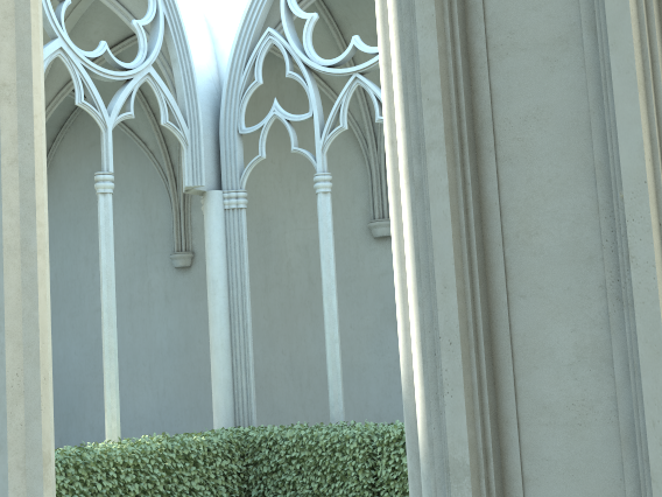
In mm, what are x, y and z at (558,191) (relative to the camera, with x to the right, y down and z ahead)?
(461, -114, 2092)

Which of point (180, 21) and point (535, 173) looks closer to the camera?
point (535, 173)

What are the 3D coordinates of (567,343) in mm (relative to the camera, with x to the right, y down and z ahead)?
(470, 189, 2060)

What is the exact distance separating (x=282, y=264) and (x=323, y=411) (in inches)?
108

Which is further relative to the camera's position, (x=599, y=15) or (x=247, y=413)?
(x=247, y=413)

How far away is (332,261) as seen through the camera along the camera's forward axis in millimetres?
13030

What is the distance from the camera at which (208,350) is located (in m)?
19.6

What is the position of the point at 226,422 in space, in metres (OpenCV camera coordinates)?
(-1.36, 2.27, 13.48)

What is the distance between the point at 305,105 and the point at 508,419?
1684 cm

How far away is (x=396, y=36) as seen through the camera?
8.11ft

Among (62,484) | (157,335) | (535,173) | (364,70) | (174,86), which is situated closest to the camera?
(535,173)

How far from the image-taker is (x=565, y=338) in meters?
2.06

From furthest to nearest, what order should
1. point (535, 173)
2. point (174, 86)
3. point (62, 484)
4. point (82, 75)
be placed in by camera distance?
1. point (174, 86)
2. point (82, 75)
3. point (62, 484)
4. point (535, 173)

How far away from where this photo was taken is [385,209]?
17386mm

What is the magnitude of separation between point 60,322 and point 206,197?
9437 mm

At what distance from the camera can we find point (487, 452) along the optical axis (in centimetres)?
210

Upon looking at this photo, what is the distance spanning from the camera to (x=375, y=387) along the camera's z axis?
17.4 m

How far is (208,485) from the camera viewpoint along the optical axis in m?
11.5

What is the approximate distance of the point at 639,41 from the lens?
1.95 meters

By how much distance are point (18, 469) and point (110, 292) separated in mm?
8982

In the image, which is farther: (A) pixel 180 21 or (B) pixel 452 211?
(A) pixel 180 21

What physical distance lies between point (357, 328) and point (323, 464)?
246 inches

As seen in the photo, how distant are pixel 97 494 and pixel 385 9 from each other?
878 centimetres
